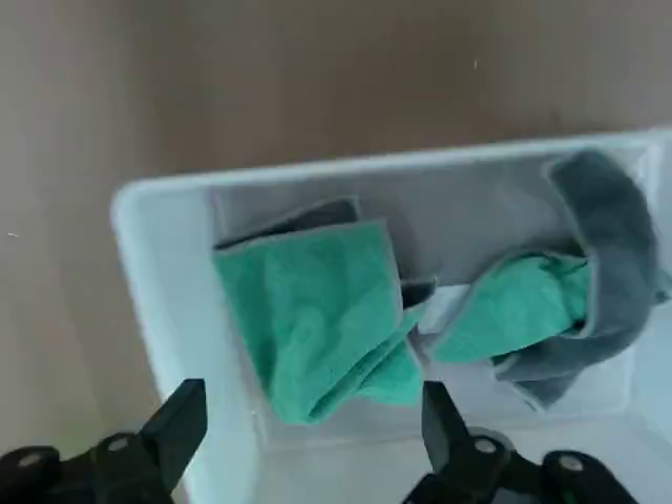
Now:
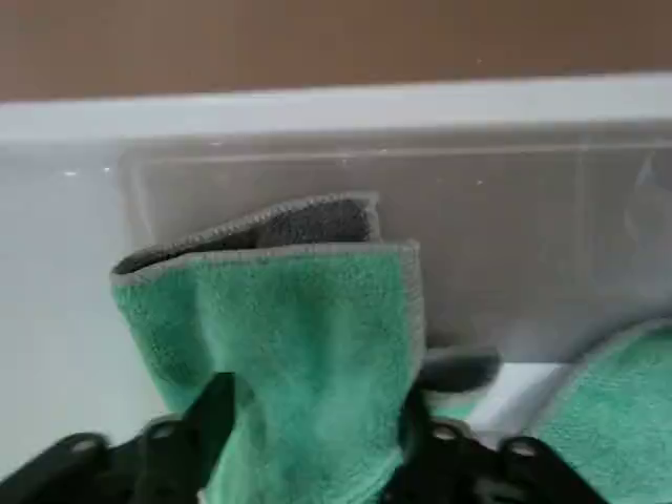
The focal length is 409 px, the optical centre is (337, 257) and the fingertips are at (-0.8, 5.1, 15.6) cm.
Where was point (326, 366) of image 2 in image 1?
[343, 294]
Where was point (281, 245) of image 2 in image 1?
[309, 228]
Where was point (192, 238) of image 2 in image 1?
[252, 230]
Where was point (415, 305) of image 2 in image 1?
[388, 254]
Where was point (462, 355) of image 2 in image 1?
[414, 280]
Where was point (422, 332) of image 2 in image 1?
[395, 269]
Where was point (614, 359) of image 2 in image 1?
[492, 276]
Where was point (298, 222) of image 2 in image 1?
[316, 214]
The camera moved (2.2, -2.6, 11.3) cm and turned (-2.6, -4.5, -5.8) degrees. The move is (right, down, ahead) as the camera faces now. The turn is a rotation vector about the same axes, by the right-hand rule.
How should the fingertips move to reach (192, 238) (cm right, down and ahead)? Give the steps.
Same point in image 1: (252, 230)
Lens distortion: small
Without the rotation = (252, 230) rotated by (2.6, 4.5, 5.8) degrees = (289, 205)
Parallax in x = 289 - 192 = 97 px
Pixels from centre = 289 - 337 = -48 px
Depth = (focal length · move right - pixels from centre · move ahead) / parallax = (409 · 2.2 - (-48) · 11.3) / 97 = (899.8 - (-542.4)) / 97 = 1442.2 / 97 = 14.9 cm
Right of the camera = (x - centre x) · depth / focal length = (192 - 337) · 14.9 / 409 = -5.3 cm
Down from the camera = (y - centre y) · depth / focal length = (238 - 257) · 14.9 / 409 = -0.7 cm
From the fingertips = (right, down, depth) - fingertips = (-5.3, -0.7, 14.9) - (-0.8, 5.1, 15.6) = (-4.5, -5.8, -0.7) cm
Is that point where the fingertips would close? no
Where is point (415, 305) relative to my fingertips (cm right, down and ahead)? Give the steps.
Same point in image 1: (388, 254)
Lens distortion: small
Without the rotation = (388, 254) rotated by (2.6, 4.5, 5.8) degrees = (422, 242)
Parallax in y = 242 - 305 = -63 px
Pixels from centre = 242 - 257 = -15 px
Depth = (focal length · move down - pixels from centre · move ahead) / parallax = (409 · (-2.6) - (-15) · 11.3) / (-63) = (-1063.4 - (-169.5)) / (-63) = -893.9 / (-63) = 14.2 cm
Right of the camera = (x - centre x) · depth / focal length = (415 - 337) · 14.2 / 409 = 2.7 cm
Down from the camera = (y - centre y) · depth / focal length = (305 - 257) · 14.2 / 409 = 1.7 cm
From the fingertips = (right, down, depth) - fingertips = (2.7, 1.7, 14.2) - (-0.8, 5.1, 15.6) = (3.5, -3.4, -1.4) cm
Is that point where the fingertips would close? no
